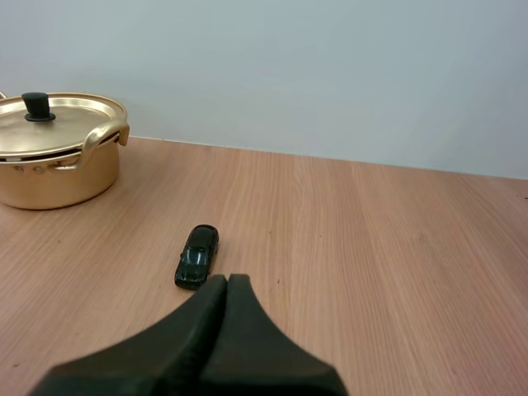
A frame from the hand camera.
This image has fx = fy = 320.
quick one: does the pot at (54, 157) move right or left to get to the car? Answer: Right.
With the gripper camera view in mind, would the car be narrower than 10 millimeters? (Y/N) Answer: N.
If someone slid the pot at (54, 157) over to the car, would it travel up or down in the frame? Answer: Down.
